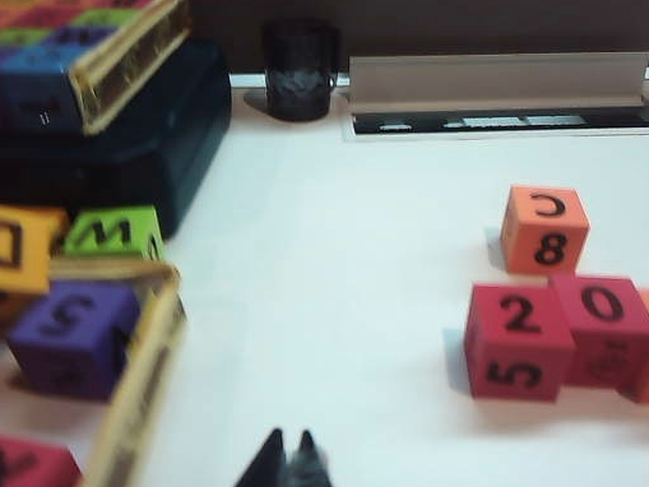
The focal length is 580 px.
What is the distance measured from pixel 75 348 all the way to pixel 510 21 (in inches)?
24.14

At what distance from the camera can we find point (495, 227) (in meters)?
0.498

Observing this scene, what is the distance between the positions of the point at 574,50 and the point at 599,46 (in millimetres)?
33

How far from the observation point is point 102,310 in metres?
0.347

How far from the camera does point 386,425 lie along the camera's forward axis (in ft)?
1.122

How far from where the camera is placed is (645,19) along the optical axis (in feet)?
2.291

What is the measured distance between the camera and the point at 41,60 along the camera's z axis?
0.429 metres

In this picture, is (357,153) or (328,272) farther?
(357,153)

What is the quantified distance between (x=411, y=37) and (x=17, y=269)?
52.9 centimetres

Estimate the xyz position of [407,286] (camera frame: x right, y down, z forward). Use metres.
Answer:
(0.063, 0.033, 0.440)

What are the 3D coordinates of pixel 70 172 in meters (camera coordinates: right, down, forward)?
(-0.182, -0.051, 0.423)

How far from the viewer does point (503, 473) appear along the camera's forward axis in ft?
1.038

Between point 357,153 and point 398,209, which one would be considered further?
point 357,153

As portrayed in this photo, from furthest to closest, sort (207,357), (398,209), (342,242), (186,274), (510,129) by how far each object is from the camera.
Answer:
(510,129)
(398,209)
(342,242)
(186,274)
(207,357)

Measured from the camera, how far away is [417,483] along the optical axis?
313mm

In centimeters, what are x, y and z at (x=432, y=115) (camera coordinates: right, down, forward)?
(13.0, -15.4, 68.3)

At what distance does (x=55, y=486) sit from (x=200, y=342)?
14.1cm

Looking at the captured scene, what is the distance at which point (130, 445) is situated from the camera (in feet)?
1.034

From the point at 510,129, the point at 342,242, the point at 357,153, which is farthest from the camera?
the point at 510,129

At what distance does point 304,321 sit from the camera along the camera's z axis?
411 mm

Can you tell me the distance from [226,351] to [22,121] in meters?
0.234

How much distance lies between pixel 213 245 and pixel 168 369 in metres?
0.133

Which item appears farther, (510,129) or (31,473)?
(510,129)
